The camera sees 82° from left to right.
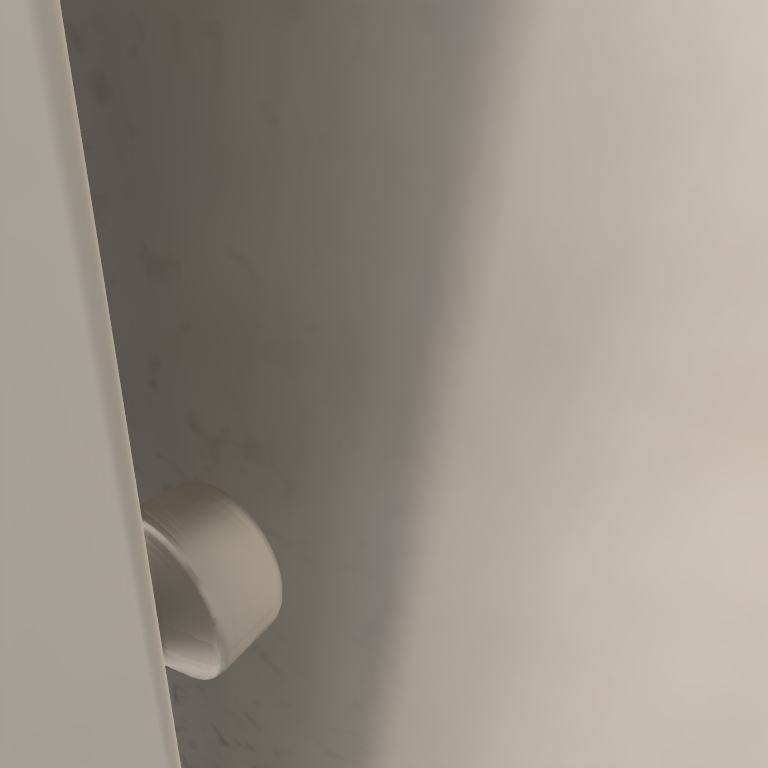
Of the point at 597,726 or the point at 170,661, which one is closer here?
the point at 170,661

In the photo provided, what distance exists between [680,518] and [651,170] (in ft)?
0.481

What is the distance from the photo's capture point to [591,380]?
191 millimetres

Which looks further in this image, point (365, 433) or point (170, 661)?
point (365, 433)

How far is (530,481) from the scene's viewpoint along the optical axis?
219 mm

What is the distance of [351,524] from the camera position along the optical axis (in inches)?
10.85

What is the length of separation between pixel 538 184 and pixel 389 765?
0.428 metres

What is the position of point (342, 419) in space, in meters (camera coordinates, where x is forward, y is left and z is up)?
(0.249, 0.023, -0.020)

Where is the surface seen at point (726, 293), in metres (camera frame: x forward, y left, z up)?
(0.162, -0.126, 0.033)

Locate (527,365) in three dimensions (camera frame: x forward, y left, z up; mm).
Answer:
(199, -65, 8)

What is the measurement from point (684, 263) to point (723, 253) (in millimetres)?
12

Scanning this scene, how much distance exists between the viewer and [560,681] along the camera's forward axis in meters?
0.257

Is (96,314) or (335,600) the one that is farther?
(335,600)

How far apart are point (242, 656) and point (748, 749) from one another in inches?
13.68

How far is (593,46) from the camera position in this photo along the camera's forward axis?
0.498 ft

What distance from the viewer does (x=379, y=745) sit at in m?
0.350

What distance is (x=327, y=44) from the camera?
0.601ft

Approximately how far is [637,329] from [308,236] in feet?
0.502

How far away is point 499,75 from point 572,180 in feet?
0.155

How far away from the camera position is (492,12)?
0.159 m

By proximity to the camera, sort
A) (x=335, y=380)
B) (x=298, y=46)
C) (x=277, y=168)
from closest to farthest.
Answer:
1. (x=298, y=46)
2. (x=277, y=168)
3. (x=335, y=380)

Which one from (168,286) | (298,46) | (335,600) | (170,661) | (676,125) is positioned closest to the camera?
(170,661)

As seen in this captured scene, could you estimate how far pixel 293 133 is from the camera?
0.202 meters
